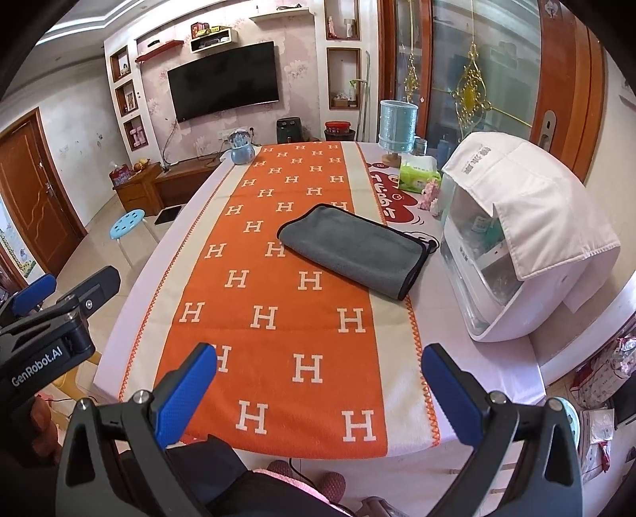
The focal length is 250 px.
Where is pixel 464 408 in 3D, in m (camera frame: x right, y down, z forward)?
(0.053, 0.049, 0.067)

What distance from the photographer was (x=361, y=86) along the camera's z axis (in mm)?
1687

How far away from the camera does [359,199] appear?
66.6 cm

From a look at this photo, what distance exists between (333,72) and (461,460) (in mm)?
2867

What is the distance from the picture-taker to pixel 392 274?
1.437 feet

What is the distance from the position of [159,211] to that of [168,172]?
450 mm

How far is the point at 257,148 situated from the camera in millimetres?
1042

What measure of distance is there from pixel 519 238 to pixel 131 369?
0.631 meters

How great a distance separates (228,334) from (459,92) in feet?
3.085

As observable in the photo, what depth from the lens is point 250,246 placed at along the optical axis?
548 mm

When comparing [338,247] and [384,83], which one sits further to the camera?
[384,83]

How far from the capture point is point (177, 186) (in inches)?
82.64

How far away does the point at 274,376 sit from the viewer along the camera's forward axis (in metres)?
0.340

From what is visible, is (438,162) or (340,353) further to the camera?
(438,162)

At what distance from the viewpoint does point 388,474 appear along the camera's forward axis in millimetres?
739

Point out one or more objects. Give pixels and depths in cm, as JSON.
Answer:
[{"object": "white appliance", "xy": [517, 255], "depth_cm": 20.0}, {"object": "desk", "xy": [497, 358], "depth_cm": 32.6}, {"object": "orange runner", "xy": [278, 318], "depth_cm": 41.2}, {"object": "grey towel", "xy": [352, 249], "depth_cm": 50.4}]

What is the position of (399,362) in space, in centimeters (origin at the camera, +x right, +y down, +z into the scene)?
(12.5, 13.8, 34.5)

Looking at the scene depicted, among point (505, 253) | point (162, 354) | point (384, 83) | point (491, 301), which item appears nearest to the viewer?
point (505, 253)
